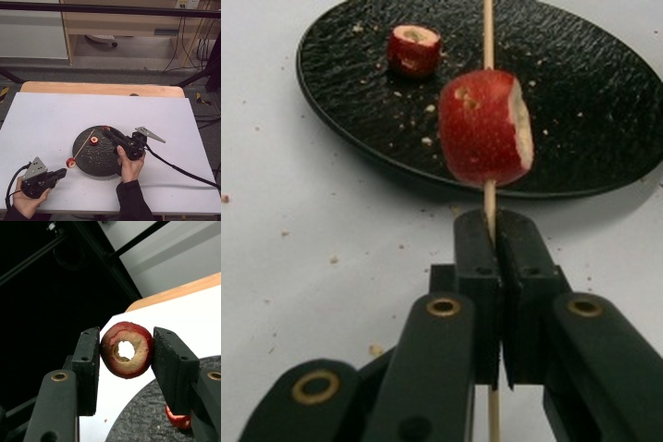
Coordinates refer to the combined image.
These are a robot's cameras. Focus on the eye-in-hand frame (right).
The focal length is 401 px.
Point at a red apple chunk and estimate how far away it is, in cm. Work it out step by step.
Location: (485, 129)
Edge pixels: (486, 70), (486, 179)
Apparent size = 179 − 70 = 109 px
Physical size ≈ 2.4 cm
Distance from the camera = focal length × physical size / apparent size = 401 × 2.4 / 109 = 8.8 cm
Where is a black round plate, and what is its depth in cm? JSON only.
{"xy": [612, 120], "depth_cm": 22.1}
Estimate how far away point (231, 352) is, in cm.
12.8
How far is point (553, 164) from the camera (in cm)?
18.8
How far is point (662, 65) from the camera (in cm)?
30.4
